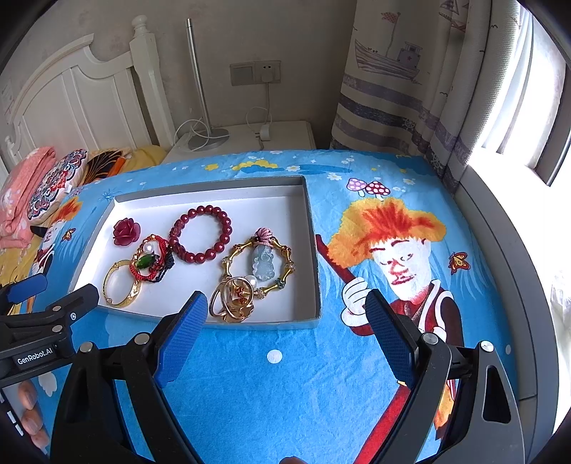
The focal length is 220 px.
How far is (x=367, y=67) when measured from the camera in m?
0.363

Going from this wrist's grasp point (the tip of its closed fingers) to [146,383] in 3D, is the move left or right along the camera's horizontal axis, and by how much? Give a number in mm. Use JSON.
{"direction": "left", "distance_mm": 42}

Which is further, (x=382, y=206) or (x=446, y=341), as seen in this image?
(x=382, y=206)

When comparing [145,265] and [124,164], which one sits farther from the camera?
[124,164]

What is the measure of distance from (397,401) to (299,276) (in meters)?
0.152

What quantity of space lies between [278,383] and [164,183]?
31.4cm

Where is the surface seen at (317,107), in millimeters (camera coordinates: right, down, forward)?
(113, -474, 708)

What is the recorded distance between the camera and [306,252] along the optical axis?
0.219 metres

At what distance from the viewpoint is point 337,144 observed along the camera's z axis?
536mm

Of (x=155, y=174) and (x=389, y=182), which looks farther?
(x=155, y=174)

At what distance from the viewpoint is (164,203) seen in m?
0.272

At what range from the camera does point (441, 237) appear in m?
0.233

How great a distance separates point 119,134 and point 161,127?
0.246m

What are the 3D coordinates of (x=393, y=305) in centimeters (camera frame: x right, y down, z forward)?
(10.1, 6.6, 18.6)

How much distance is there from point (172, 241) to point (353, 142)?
0.460m

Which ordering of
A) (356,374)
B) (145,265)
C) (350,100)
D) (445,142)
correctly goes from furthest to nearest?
(350,100)
(445,142)
(145,265)
(356,374)

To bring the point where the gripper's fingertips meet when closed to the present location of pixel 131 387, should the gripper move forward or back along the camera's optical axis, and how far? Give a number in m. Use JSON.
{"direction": "back", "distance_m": 0.089}

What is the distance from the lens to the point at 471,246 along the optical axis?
222mm

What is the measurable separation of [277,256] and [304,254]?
2.7 cm

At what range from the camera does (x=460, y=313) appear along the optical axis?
171 mm

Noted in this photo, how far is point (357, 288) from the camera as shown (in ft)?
0.655

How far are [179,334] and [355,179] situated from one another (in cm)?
29.2

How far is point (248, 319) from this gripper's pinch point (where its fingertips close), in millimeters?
74

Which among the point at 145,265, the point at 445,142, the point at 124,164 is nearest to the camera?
the point at 145,265

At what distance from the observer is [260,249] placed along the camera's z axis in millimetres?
211

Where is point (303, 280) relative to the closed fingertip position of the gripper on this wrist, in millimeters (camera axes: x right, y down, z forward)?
(14, 5, 75)

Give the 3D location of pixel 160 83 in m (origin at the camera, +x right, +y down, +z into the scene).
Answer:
(-0.457, -0.551, 0.554)
